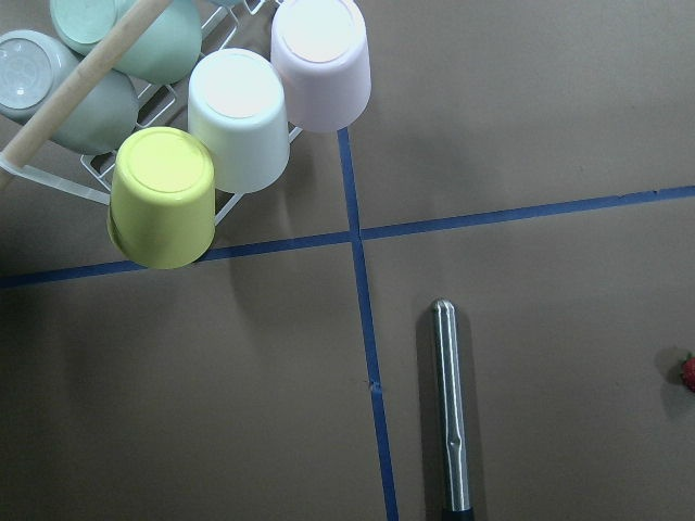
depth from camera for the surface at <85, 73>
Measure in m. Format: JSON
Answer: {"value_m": 0.291}
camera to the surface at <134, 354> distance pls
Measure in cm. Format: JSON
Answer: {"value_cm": 45.0}
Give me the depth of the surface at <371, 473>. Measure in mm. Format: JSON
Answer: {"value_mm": 436}
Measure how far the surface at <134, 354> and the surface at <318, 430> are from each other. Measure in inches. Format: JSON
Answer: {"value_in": 7.0}
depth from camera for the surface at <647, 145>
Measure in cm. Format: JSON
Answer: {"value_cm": 44.4}
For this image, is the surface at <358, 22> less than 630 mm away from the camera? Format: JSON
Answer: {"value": true}
